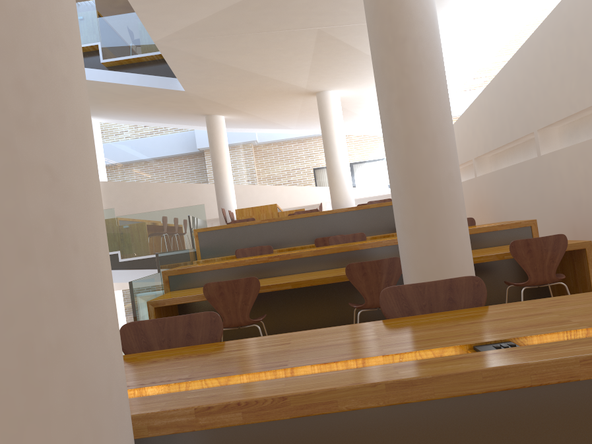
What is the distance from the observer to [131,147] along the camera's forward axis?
15.1 meters

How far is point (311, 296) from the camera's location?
4889 millimetres

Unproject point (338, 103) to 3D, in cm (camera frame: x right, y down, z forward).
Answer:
(78, -216, 1069)

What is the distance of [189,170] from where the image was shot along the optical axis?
15113 mm

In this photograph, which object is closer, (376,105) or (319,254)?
(319,254)

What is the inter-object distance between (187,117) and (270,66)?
5.46 m

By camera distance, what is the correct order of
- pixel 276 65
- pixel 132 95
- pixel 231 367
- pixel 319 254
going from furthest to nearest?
pixel 132 95, pixel 276 65, pixel 319 254, pixel 231 367

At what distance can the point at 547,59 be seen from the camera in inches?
216

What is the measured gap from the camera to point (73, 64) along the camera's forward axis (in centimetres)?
95

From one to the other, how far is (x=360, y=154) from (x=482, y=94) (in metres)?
7.64

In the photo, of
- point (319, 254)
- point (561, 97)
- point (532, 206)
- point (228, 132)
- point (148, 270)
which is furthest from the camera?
point (228, 132)

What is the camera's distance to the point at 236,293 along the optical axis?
12.9 ft

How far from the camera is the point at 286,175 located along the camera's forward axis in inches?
593

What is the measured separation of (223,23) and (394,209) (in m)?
4.11

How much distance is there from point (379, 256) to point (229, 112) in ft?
27.4

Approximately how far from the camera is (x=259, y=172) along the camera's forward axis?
15.1 meters

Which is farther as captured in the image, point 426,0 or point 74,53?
point 426,0

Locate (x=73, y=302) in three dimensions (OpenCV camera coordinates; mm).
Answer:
(-329, 119, 862)

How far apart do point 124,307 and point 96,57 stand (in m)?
6.84

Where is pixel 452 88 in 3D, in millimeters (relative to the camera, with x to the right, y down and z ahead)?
(2431, -2083, 9144)

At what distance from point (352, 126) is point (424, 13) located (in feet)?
36.1

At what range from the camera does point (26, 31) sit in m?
0.85

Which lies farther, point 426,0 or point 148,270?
point 148,270
